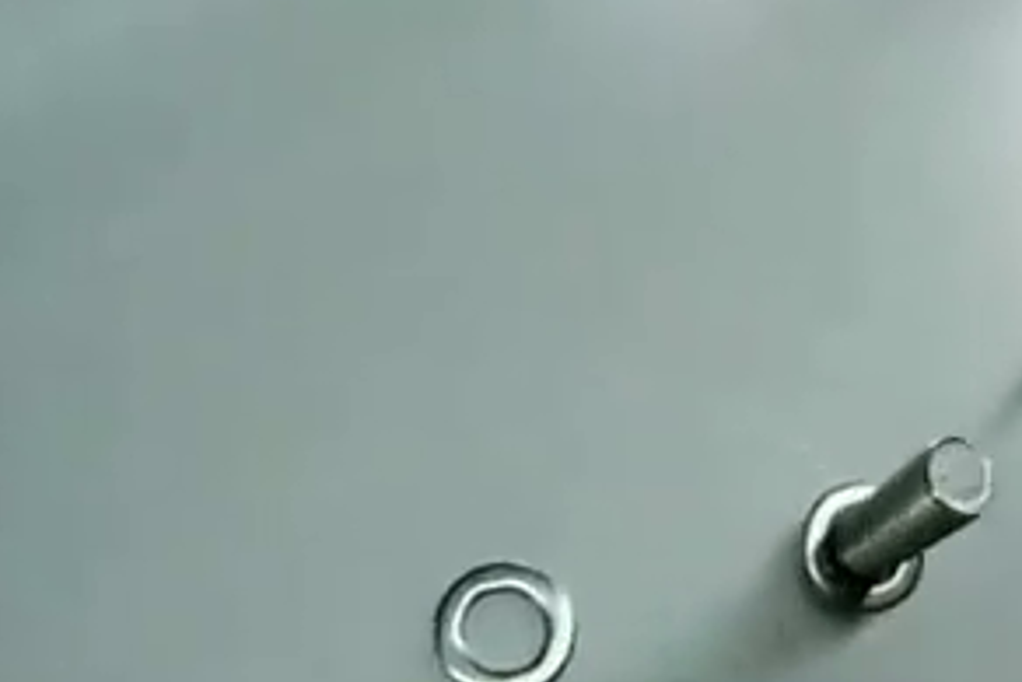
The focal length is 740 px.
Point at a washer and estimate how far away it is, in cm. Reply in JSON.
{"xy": [484, 582], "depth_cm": 19.1}
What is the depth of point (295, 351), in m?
0.21
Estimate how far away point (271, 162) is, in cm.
24.9
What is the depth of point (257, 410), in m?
0.20
